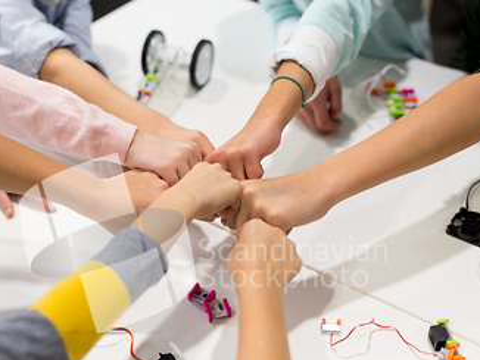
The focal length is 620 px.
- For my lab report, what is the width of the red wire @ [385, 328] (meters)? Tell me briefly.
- Just about 0.002 meters.
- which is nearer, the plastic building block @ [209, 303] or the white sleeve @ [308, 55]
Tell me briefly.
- The nearer one is the plastic building block.
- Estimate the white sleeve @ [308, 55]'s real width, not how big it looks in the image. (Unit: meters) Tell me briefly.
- Just about 0.094 meters.
